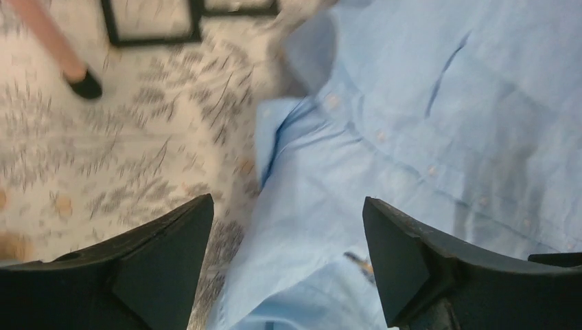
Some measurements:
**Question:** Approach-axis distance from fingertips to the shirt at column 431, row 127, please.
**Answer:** 155 mm

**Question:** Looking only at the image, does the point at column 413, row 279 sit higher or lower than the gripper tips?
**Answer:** Lower

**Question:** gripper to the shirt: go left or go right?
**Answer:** Right

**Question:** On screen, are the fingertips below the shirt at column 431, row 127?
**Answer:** Yes

